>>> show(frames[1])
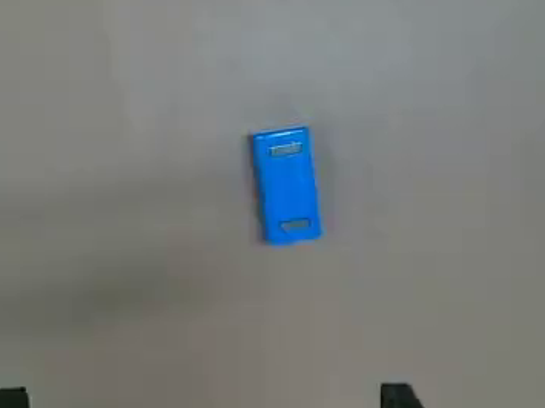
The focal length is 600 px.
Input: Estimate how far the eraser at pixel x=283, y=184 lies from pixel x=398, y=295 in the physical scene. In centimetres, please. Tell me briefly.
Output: 17.4 cm
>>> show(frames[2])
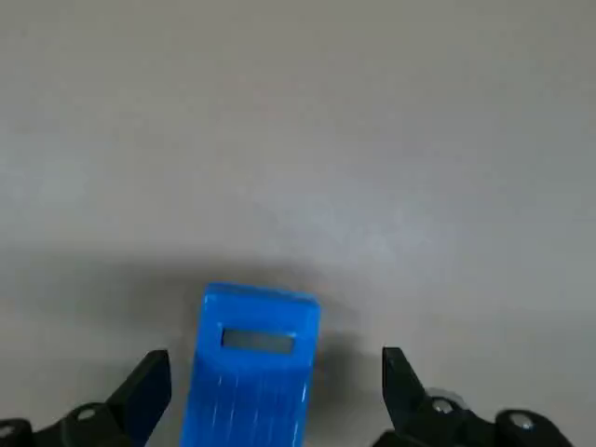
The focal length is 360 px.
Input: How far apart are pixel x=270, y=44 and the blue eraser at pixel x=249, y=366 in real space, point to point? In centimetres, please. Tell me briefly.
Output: I get 16.2 cm.
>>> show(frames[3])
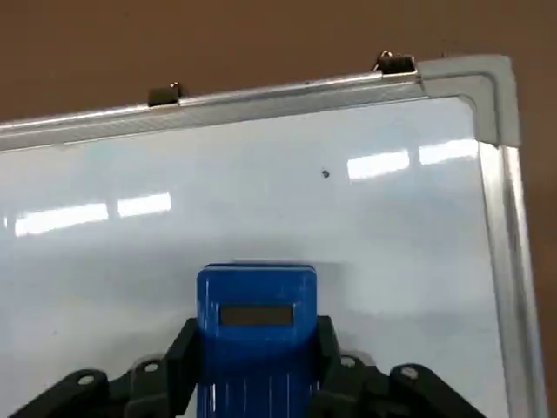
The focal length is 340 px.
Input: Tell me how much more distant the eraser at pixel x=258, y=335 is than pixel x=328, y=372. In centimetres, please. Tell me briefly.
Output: That's about 2.7 cm.
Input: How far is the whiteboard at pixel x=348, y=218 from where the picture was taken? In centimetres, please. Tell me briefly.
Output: Approximately 17.4 cm.
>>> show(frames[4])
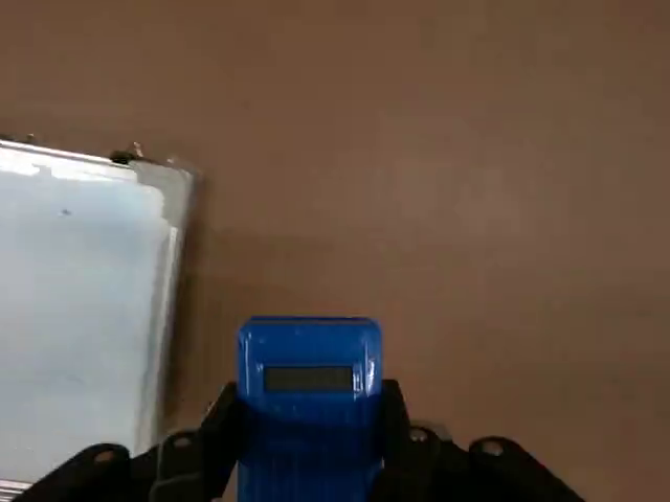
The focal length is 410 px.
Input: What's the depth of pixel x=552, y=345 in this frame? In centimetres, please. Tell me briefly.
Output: Its depth is about 34.9 cm.
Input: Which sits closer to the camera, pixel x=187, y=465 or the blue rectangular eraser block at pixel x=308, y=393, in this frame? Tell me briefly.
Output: Pixel x=187, y=465 is in front.
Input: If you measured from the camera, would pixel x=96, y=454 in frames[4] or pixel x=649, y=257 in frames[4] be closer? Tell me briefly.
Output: It's pixel x=96, y=454 in frames[4].
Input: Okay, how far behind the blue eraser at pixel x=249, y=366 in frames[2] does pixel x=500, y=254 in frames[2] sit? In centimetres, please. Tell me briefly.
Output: That's about 4.2 cm.
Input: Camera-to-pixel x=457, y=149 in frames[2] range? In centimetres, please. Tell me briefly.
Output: 19.3 cm from the camera.
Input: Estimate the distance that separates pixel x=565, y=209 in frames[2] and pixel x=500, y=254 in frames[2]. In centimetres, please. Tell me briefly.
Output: Best guess: 4.4 cm.
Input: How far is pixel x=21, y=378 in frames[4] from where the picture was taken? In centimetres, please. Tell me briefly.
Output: 33.0 cm from the camera.
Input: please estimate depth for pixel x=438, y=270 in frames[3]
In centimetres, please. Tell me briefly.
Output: It's 17.0 cm away.
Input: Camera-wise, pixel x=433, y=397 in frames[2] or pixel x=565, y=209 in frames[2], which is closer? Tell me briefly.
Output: Pixel x=433, y=397 in frames[2], by the look of it.
